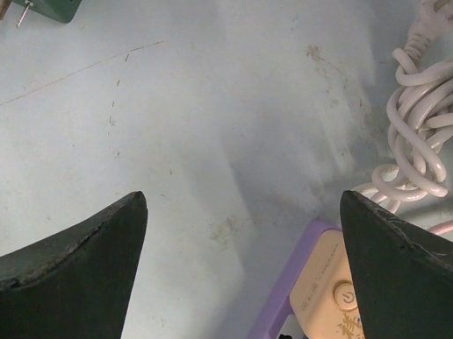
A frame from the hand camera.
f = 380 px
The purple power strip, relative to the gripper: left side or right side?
right
